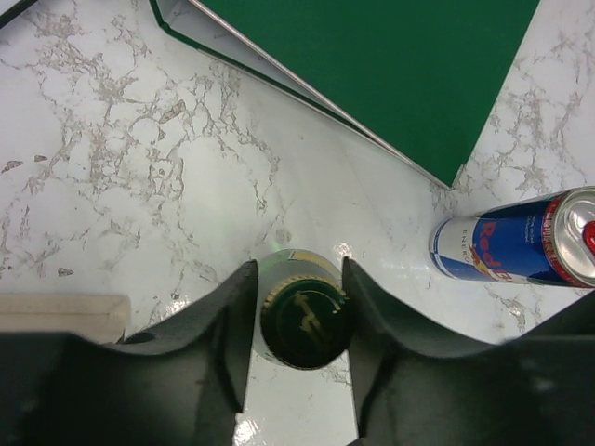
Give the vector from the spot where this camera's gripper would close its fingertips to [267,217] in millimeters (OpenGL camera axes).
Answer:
(-27, 24, -145)

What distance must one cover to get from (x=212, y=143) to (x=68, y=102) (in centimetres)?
11.6

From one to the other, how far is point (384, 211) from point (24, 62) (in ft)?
1.021

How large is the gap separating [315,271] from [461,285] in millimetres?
225

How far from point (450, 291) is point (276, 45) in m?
0.238

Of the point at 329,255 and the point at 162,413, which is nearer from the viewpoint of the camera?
the point at 162,413

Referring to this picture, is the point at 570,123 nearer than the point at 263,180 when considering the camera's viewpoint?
No

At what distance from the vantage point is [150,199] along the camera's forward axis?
28.4 centimetres

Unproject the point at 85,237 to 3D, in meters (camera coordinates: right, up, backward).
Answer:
(-0.165, -0.010, -0.275)

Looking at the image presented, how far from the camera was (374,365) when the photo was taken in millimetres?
80

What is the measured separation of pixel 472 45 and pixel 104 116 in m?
0.318

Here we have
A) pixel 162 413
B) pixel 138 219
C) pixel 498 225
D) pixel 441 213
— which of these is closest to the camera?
pixel 162 413

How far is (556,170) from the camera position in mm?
333

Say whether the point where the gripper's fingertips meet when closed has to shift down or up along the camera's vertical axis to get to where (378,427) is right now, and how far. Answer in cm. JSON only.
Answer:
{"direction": "down", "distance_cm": 2.7}

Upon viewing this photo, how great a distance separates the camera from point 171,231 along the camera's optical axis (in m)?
0.283

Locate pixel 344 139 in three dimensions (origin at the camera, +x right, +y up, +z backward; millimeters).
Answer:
(35, 72, -310)

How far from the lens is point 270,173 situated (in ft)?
0.980

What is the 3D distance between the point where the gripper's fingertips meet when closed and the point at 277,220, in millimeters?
148

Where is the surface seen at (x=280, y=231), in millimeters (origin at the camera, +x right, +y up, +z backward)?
(-18, -6, -294)

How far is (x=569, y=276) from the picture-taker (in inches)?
7.11

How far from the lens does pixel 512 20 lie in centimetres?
33.5

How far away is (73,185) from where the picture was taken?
0.278 meters

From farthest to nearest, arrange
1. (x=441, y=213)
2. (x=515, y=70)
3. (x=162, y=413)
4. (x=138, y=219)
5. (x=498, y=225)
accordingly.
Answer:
1. (x=515, y=70)
2. (x=441, y=213)
3. (x=138, y=219)
4. (x=498, y=225)
5. (x=162, y=413)

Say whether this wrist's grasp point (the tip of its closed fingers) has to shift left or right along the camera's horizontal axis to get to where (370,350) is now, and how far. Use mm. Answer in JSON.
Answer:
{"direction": "right", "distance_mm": 17}

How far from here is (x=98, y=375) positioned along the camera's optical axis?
0.124 feet

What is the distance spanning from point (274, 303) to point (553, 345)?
0.289 ft

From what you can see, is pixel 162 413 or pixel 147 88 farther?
pixel 147 88
